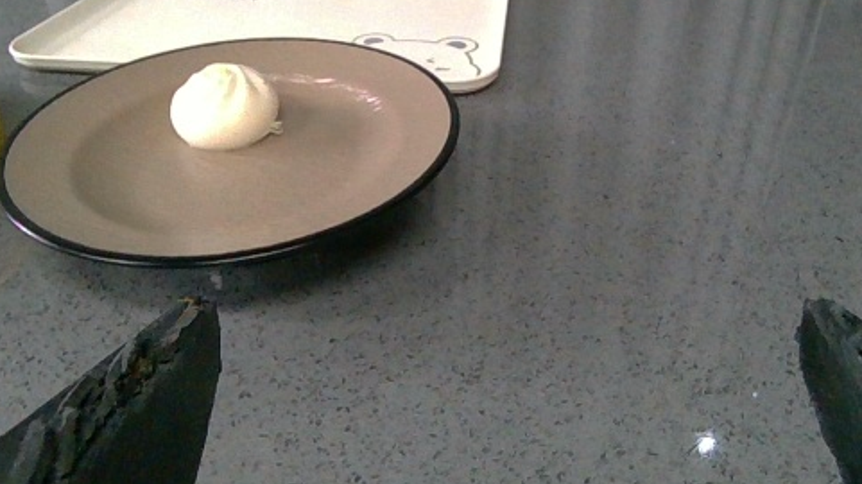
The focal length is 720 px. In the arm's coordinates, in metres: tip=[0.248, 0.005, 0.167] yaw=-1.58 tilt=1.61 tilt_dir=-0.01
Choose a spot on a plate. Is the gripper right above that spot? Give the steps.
Plate: at (99, 176)
Spot straight below the gripper: below the picture
Error right in the picture ≈ -0.182 m
Error up in the picture ≈ 0.231 m
Picture right, in the arm's axes = (cos(yaw), sin(yaw)) = (cos(-1.58), sin(-1.58)) = (-0.009, -1.000)
Picture up, in the arm's axes = (-sin(yaw), cos(yaw)) = (1.000, -0.009)
Move = error right × picture right + error up × picture up = -0.182 × (-0.009, -1.000) + 0.231 × (1.000, -0.009) = (0.233, 0.180) m
Target = tip + move = (0.248, 0.005) + (0.233, 0.180) = (0.481, 0.185) m
Length of the move = √(0.233² + 0.180²) = 0.294 m
Lined up (within 0.02 m)? 0.294 ≥ 0.02, so no
